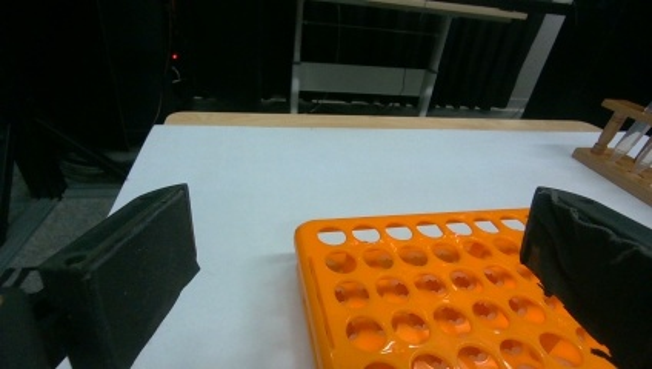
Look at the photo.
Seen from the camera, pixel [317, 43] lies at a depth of 6.4 feet.
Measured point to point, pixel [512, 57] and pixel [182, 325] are 9.5 feet apart.
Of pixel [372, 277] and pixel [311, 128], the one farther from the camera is pixel [311, 128].
